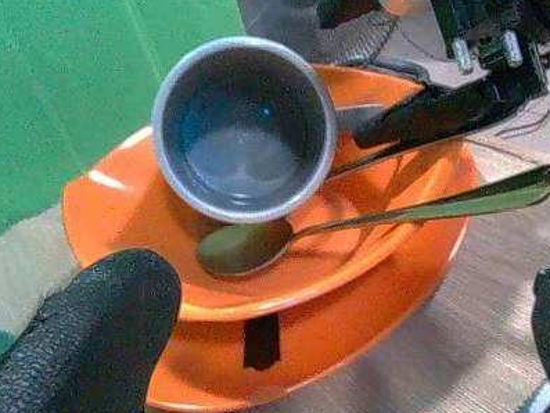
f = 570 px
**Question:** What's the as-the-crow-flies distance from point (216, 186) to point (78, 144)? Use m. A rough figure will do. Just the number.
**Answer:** 0.17

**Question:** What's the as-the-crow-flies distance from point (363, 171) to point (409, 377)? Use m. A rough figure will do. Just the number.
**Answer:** 0.11

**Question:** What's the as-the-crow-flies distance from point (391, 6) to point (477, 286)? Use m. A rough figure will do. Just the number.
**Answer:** 0.14

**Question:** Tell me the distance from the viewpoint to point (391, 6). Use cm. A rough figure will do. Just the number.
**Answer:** 17

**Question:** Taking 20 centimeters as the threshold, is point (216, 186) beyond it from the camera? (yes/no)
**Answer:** Yes.

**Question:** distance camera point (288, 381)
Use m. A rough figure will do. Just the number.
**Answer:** 0.23

